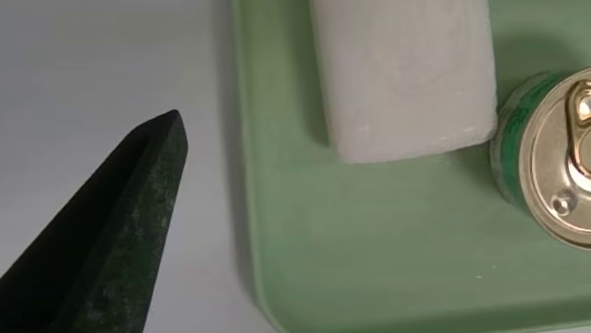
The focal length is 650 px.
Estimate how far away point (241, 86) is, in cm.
23.0
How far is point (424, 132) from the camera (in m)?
0.221
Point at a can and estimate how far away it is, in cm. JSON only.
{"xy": [574, 150], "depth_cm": 22.2}
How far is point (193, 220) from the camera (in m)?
0.240
